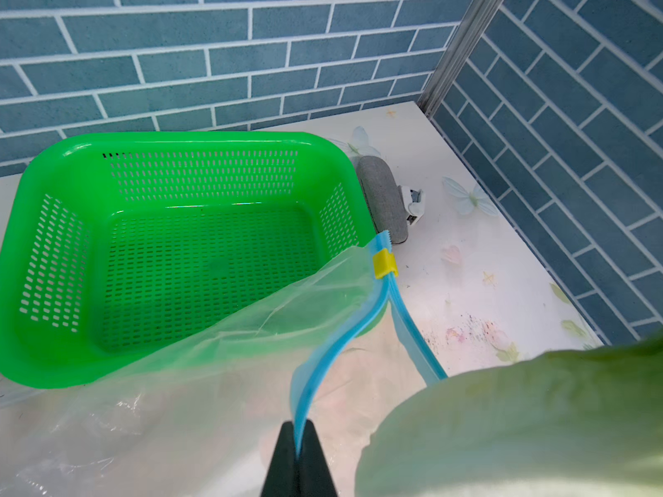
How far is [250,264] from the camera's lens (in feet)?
1.226

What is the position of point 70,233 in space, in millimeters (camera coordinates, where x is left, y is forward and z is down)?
(305, 291, -17)

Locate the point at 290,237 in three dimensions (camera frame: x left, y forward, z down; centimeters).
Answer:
(6.4, 41.1, -1.4)

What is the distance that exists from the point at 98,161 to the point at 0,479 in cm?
31.6

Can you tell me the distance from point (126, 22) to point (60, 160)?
6.52 inches

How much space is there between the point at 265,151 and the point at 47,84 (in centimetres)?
27.0

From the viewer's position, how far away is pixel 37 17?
0.267 meters

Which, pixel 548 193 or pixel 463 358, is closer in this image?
pixel 463 358

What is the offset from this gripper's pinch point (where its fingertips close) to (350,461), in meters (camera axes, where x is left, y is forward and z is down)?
(-0.032, 0.214, 0.168)

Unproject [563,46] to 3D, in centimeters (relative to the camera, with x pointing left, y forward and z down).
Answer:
(-33.8, 48.2, -27.8)

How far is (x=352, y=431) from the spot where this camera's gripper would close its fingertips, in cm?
27.2

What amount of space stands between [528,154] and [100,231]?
0.698 meters

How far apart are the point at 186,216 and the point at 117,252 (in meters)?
0.098

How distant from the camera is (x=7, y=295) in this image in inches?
8.20

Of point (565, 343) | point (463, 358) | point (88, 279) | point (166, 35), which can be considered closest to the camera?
point (88, 279)

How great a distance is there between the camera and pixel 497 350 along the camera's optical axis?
426 millimetres

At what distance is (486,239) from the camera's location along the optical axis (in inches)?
20.45

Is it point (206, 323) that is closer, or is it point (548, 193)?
point (206, 323)

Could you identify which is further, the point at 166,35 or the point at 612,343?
the point at 612,343

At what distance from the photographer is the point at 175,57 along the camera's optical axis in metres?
0.360

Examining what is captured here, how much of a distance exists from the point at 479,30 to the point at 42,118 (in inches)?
27.96

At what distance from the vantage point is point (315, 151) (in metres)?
0.372

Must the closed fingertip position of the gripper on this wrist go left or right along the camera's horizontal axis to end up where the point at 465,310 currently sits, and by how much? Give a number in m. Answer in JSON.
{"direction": "right", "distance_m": 0.210}

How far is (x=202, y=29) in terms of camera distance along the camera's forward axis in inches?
13.91

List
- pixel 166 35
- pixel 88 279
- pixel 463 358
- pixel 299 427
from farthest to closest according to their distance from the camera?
pixel 463 358 → pixel 166 35 → pixel 88 279 → pixel 299 427

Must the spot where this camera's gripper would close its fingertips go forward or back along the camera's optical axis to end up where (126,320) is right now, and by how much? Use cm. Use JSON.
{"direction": "forward", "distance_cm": 20.9}

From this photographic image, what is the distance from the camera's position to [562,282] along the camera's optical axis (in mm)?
558
